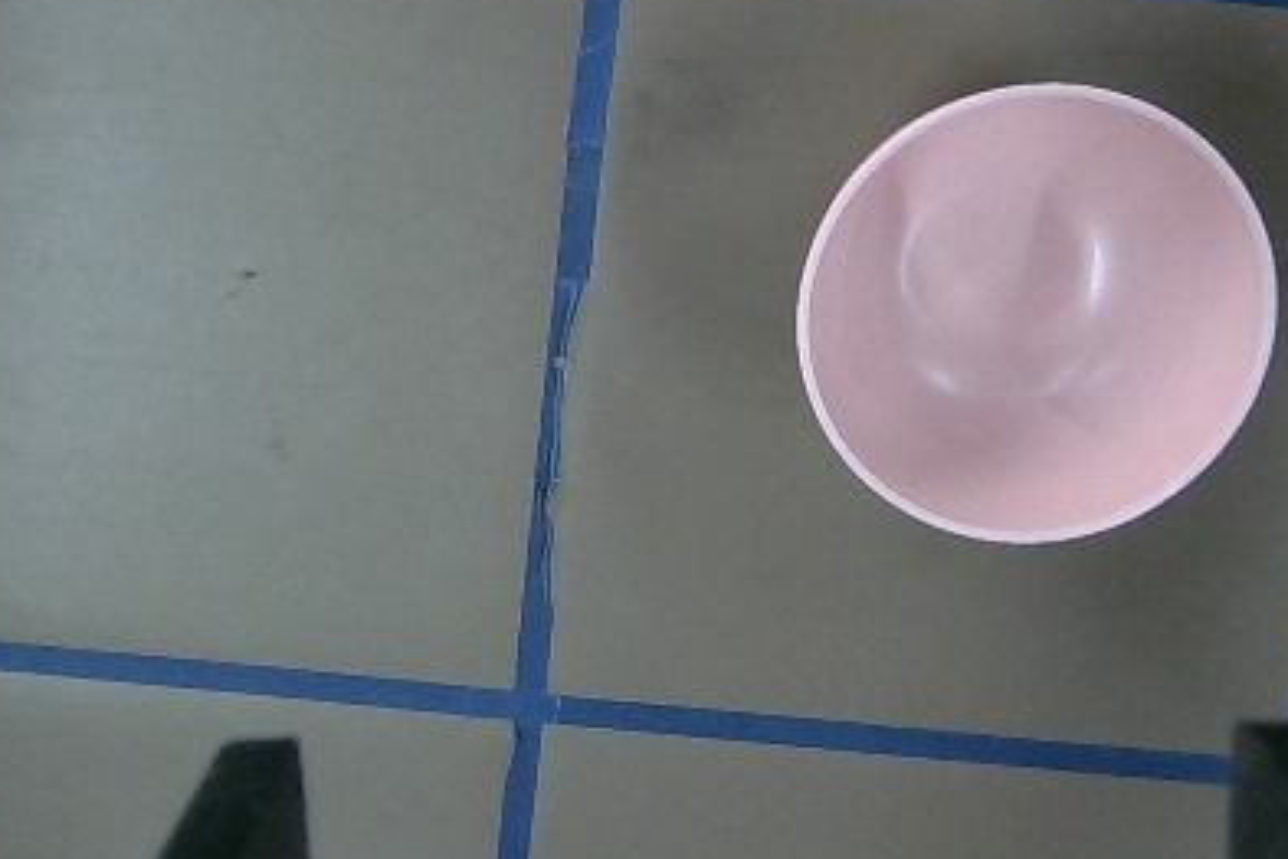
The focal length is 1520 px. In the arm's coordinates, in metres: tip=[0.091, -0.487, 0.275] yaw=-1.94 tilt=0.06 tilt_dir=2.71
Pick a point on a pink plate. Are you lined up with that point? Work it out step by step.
Pink plate: at (1037, 286)
Where the gripper would land: (698, 260)
Gap right in the picture: about 0.096 m
Gap up in the picture: about -0.010 m
Picture right, in the arm's axes = (cos(yaw), sin(yaw)) = (cos(-1.94), sin(-1.94)) = (-0.361, -0.933)
Picture up, in the arm's axes = (-sin(yaw), cos(yaw)) = (0.933, -0.361)
Move = gap right * picture right + gap up * picture up = 0.096 * (-0.361, -0.933) + (-0.010) * (0.933, -0.361) = (-0.044, -0.086) m
New position = tip + move = (0.091, -0.487) + (-0.044, -0.086) = (0.047, -0.573) m
Distance to move = sqrt((-0.044)^2 + (-0.086)^2) = 0.097 m
Lined up (within 0.02 m)? 0.097 >= 0.02, so no
